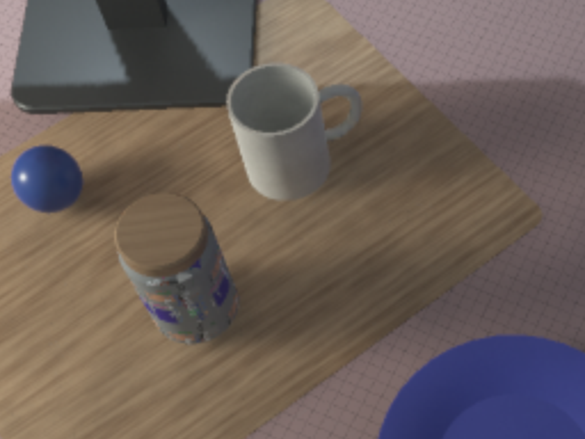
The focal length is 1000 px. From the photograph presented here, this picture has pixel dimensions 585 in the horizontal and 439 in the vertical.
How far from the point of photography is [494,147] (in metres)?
0.887

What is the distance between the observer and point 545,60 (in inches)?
36.71

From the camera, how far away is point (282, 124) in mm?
909

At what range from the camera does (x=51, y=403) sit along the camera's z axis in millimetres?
808

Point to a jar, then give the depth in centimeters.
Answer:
[177,266], 72.2 centimeters

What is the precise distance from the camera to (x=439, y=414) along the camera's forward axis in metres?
0.750

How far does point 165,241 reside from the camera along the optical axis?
73.0 cm

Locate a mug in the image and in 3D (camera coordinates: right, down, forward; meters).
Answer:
(277, 108), at (-0.011, -0.094, 0.891)
